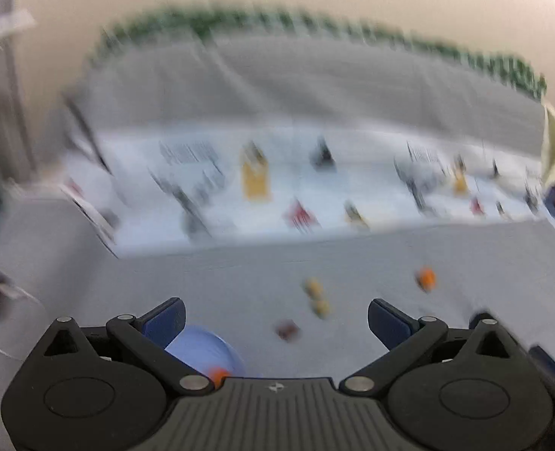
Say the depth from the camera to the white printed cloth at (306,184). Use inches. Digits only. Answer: 27.7
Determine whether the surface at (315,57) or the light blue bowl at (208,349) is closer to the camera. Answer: light blue bowl at (208,349)
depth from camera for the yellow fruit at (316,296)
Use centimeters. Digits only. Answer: 52.1
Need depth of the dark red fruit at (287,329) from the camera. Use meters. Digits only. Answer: 0.463
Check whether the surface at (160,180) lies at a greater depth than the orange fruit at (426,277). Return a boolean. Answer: True
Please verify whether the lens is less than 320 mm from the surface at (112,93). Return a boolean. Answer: False
